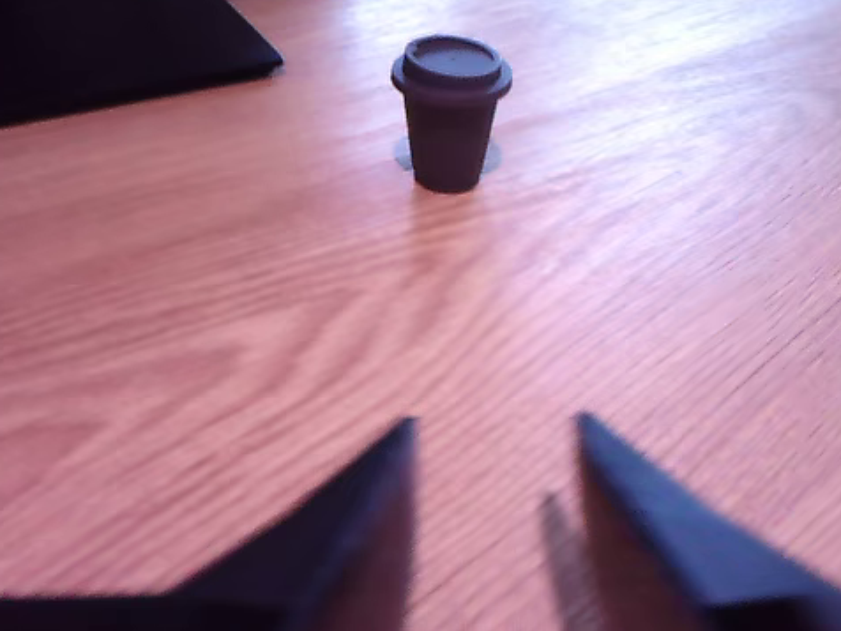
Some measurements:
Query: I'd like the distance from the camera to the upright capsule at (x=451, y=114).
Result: About 23.5 cm
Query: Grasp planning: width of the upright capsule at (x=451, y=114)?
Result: About 2.8 cm
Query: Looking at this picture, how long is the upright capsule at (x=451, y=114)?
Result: About 4.7 cm
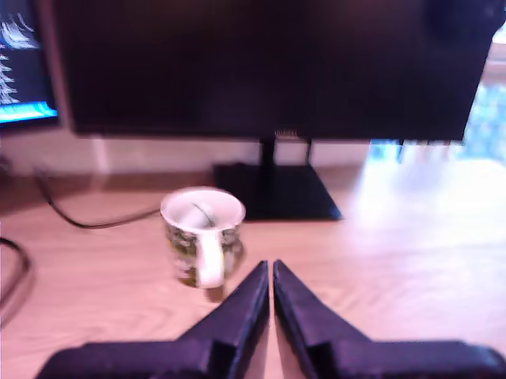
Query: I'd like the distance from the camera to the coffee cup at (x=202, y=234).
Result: About 33.7 cm
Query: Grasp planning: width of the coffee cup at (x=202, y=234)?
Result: About 7.1 cm
